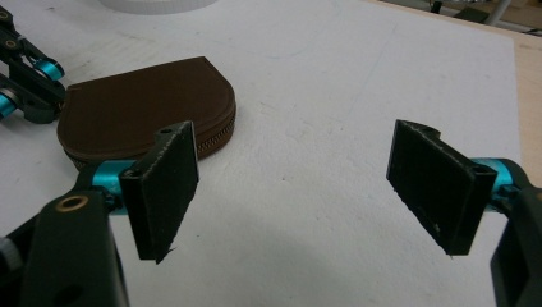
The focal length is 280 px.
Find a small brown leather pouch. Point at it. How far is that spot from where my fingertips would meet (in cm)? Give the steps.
Where the fingertips would meet: pixel (292, 169), depth ≈ 11.2 cm
Small brown leather pouch: pixel (120, 105), depth ≈ 17.2 cm
Forward = object depth − fingertip depth = 17.2 − 11.2 = 6.0 cm
Right of the fingertips ≈ -10.2 cm
Down from the fingertips ≈ -3.6 cm
Total distance = √(forward² + right² + down²) = √(6.0² + (-10.2)² + (-3.6)²) = 12.4 cm
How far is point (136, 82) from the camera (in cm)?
18.8
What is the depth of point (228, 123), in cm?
17.8
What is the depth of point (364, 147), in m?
0.194
